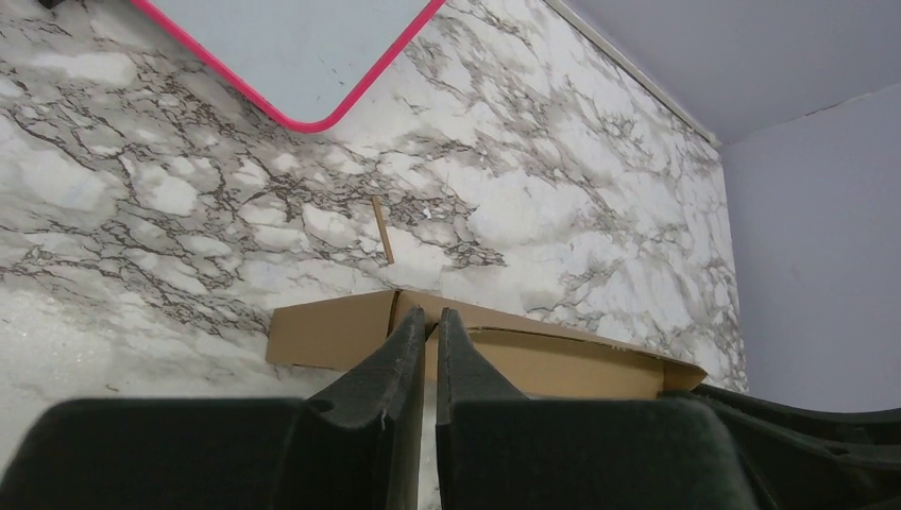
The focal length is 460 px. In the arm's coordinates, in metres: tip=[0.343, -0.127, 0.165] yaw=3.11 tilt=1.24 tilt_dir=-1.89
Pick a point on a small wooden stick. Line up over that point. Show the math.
Small wooden stick: at (376, 202)
Spot straight below the gripper: (337, 336)
Error right in the picture ≈ 0.064 m
Error up in the picture ≈ 0.106 m
Picture right, in the arm's axes = (cos(yaw), sin(yaw)) = (cos(3.11), sin(3.11)) = (-1.000, 0.032)
Picture up, in the arm's axes = (-sin(yaw), cos(yaw)) = (-0.032, -1.000)
Move = error right × picture right + error up × picture up = 0.064 × (-1.000, 0.032) + 0.106 × (-0.032, -1.000) = (-0.067, -0.104) m
Target = tip + move = (0.343, -0.127) + (-0.067, -0.104) = (0.276, -0.231) m
Distance to move = √((-0.067)² + (-0.104)²) = 0.124 m
Already lined up (within 0.02 m)? 0.124 ≥ 0.02, so no
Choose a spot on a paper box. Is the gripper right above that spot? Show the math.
Paper box: at (561, 361)
Spot straight below the gripper: (337, 336)
Error right in the picture ≈ 0.094 m
Error up in the picture ≈ -0.010 m
Picture right, in the arm's axes = (cos(yaw), sin(yaw)) = (cos(3.11), sin(3.11)) = (-1.000, 0.032)
Picture up, in the arm's axes = (-sin(yaw), cos(yaw)) = (-0.032, -1.000)
Move = error right × picture right + error up × picture up = 0.094 × (-1.000, 0.032) + (-0.010) × (-0.032, -1.000) = (-0.094, 0.013) m
Target = tip + move = (0.343, -0.127) + (-0.094, 0.013) = (0.249, -0.114) m
Distance to move = √((-0.094)² + 0.013²) = 0.095 m
Lined up (within 0.02 m)? 0.095 ≥ 0.02, so no
